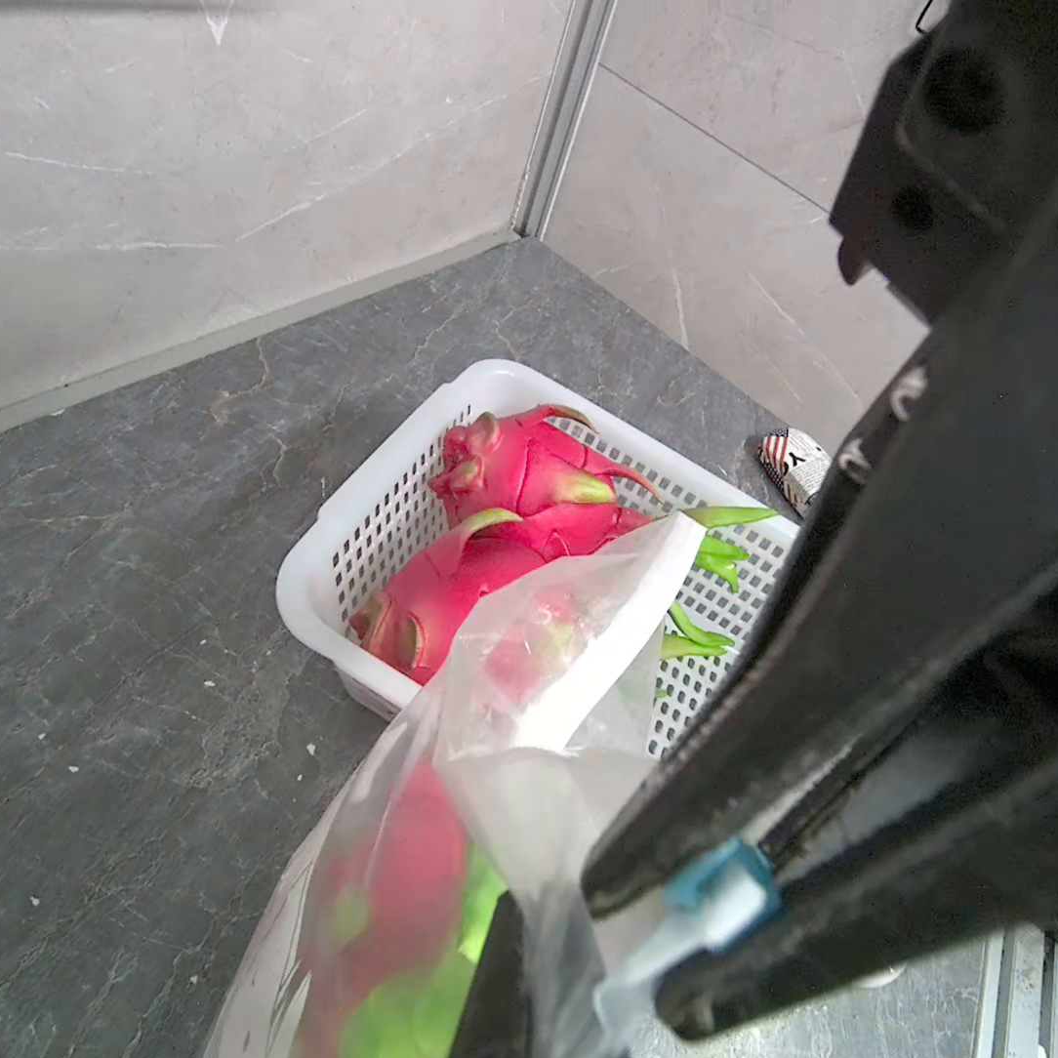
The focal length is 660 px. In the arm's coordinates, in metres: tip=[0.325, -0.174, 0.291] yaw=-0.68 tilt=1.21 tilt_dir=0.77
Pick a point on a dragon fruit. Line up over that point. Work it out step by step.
Dragon fruit: pixel (516, 466)
Going straight down, the gripper lands at: (538, 930)
Error right in the picture ≈ 0.034 m, ignoring height (the point only appears left of the landing spot because of the viewpoint)
Error up in the picture ≈ 0.276 m
Picture right, in the arm's axes = (cos(yaw), sin(yaw)) = (cos(-0.68), sin(-0.68)) = (0.778, -0.629)
Picture up, in the arm's axes = (-sin(yaw), cos(yaw)) = (0.629, 0.778)
Move = error right × picture right + error up × picture up = 0.034 × (0.778, -0.629) + 0.276 × (0.629, 0.778) = (0.200, 0.193) m
New position = tip + move = (0.325, -0.174) + (0.200, 0.193) = (0.525, 0.019) m
Length of the move = √(0.200² + 0.193²) = 0.278 m
Already lined up (within 0.02 m)? 0.278 ≥ 0.02, so no
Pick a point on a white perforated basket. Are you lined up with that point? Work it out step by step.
White perforated basket: pixel (380, 518)
Going straight down, the gripper lands at: (538, 930)
Error right in the picture ≈ -0.039 m
Error up in the picture ≈ 0.237 m
Picture right, in the arm's axes = (cos(yaw), sin(yaw)) = (cos(-0.68), sin(-0.68)) = (0.778, -0.629)
Picture up, in the arm's axes = (-sin(yaw), cos(yaw)) = (0.629, 0.778)
Move = error right × picture right + error up × picture up = -0.039 × (0.778, -0.629) + 0.237 × (0.629, 0.778) = (0.119, 0.209) m
New position = tip + move = (0.325, -0.174) + (0.119, 0.209) = (0.444, 0.035) m
Length of the move = √(0.119² + 0.209²) = 0.241 m
Lined up (within 0.02 m)? 0.241 ≥ 0.02, so no
